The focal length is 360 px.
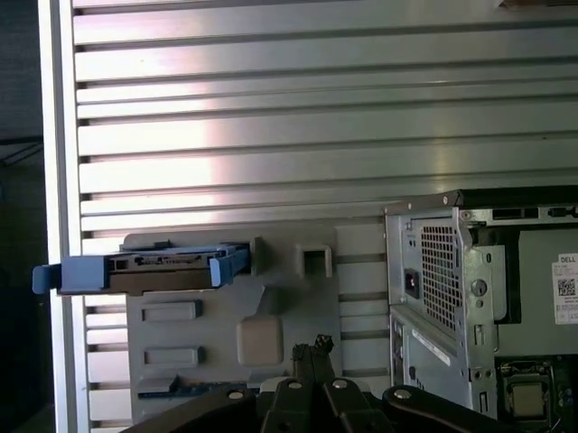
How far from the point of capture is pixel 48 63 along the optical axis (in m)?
0.376

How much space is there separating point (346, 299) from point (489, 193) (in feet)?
0.672

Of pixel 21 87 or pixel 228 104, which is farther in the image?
pixel 21 87

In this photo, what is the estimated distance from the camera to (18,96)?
123.3cm

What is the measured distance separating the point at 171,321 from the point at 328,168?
0.738ft

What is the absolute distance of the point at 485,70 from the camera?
37.5 cm

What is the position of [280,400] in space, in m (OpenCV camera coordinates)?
(-0.002, 0.052, 0.102)

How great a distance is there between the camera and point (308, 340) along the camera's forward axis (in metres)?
0.364

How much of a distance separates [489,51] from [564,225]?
250 mm

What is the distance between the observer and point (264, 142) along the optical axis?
0.374 metres

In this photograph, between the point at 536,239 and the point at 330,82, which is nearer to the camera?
the point at 536,239

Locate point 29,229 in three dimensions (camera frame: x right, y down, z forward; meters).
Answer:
(-0.883, 0.031, 1.200)

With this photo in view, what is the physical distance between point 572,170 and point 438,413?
389 mm

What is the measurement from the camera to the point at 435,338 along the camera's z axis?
252 millimetres

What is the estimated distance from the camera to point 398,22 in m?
0.374

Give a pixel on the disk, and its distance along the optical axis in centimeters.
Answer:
(168,268), 21.8 centimeters

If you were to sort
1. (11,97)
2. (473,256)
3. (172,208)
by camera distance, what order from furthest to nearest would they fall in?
(11,97), (172,208), (473,256)

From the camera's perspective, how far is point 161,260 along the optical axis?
219 mm
